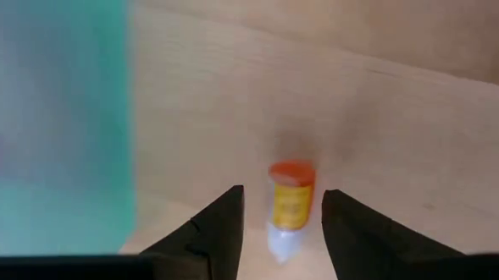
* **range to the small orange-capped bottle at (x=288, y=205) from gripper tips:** 0.4 cm
